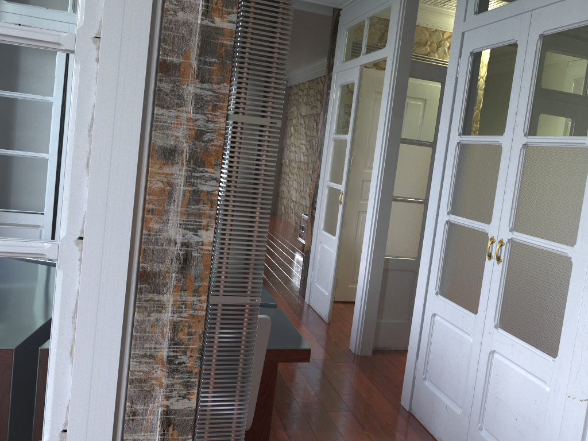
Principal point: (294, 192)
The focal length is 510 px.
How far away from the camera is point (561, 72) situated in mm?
2115

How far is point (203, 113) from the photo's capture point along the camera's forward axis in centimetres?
109

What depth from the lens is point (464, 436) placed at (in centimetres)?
247

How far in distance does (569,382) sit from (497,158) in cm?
103

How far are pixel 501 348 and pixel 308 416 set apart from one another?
112cm

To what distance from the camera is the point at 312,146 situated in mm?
9152

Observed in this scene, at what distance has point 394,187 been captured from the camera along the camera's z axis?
3776 millimetres

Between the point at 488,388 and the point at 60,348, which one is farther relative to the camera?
the point at 488,388

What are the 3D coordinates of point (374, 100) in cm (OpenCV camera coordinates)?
(77, -88, 489)

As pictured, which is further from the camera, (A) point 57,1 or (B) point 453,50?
(B) point 453,50

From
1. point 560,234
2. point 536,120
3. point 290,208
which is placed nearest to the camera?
point 560,234

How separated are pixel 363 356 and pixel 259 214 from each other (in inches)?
114

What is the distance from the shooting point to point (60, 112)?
41.2 inches

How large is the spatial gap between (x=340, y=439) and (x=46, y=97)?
2257 mm

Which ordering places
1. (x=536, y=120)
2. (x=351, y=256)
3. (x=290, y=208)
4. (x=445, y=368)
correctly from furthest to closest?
(x=290, y=208)
(x=351, y=256)
(x=445, y=368)
(x=536, y=120)

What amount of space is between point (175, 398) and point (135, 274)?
30cm

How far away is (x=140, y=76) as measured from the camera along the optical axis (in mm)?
1058

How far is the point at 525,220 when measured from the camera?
7.33 ft

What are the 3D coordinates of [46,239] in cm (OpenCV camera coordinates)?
(-52, 10, 107)

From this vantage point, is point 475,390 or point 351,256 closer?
point 475,390

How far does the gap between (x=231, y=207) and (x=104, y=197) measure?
26 cm

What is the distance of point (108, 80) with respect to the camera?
1.04 m

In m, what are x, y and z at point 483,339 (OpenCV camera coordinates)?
(0.90, 0.70, 2.41)
